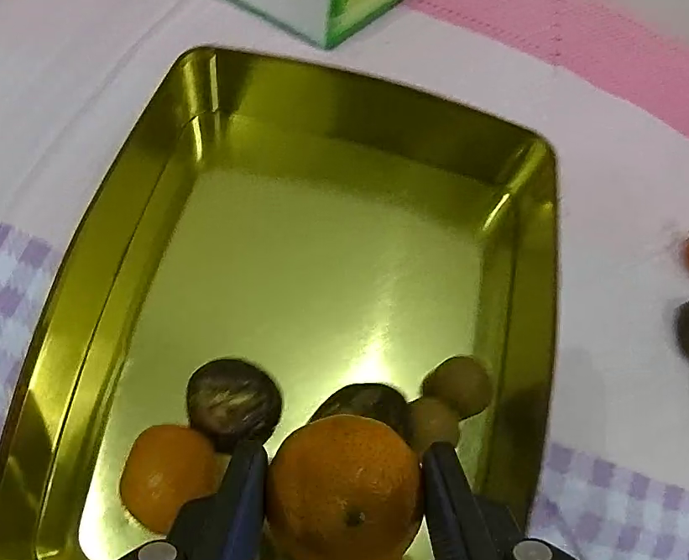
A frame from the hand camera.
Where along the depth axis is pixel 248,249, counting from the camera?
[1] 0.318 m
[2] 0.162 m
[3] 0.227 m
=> 3
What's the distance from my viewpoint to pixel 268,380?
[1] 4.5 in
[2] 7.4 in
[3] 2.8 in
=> 2
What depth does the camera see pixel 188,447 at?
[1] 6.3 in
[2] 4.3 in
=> 1
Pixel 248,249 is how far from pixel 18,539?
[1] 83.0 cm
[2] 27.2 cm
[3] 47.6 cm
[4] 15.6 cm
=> 4
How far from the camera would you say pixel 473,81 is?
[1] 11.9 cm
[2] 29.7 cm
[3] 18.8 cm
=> 2
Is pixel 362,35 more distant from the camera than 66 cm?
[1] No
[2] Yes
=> 1
